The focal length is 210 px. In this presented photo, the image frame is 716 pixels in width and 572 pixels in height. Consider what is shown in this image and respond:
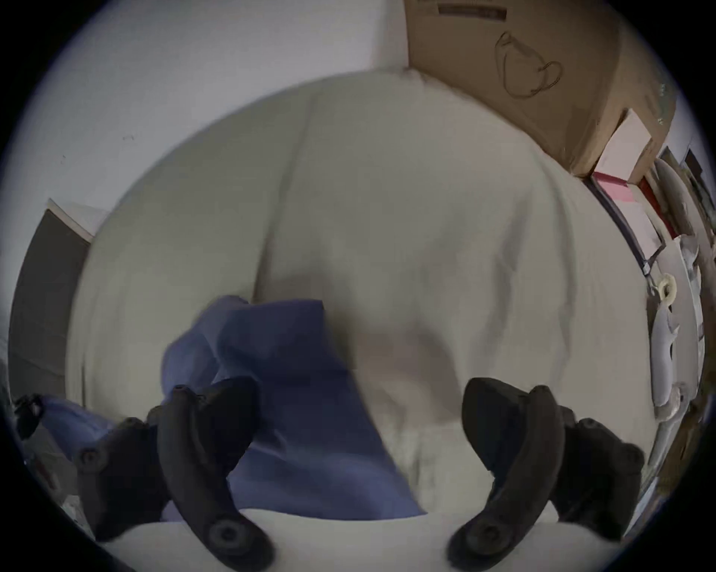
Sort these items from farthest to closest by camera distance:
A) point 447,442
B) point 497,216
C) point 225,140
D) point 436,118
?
point 225,140 > point 436,118 > point 497,216 > point 447,442

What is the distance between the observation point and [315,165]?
0.17 metres

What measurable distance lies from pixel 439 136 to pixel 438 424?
0.26 metres

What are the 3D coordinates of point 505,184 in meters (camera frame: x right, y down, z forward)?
(0.134, -0.092, 0.147)

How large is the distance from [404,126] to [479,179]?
0.372ft

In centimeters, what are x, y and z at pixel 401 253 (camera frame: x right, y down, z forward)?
(2.7, -2.1, 12.9)

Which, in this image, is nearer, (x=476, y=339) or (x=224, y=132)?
(x=476, y=339)

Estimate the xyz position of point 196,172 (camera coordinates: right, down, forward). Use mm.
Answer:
(-241, -170, 224)

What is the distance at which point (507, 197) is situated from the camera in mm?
141

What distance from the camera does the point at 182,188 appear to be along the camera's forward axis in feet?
0.70

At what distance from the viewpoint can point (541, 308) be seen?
104 mm

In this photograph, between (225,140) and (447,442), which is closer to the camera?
(447,442)

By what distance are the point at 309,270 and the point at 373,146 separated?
0.472ft

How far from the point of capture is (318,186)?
0.16 m

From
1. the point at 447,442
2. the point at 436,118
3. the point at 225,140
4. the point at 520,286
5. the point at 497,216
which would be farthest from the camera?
the point at 225,140

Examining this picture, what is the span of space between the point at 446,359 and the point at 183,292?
199 mm

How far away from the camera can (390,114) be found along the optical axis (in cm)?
21.0

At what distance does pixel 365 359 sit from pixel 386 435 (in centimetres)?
4.3

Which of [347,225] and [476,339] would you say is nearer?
[476,339]

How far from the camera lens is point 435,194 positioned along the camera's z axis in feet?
0.48

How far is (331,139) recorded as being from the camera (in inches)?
7.61

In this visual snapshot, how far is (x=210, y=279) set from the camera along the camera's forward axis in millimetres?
139

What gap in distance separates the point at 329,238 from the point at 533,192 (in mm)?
194
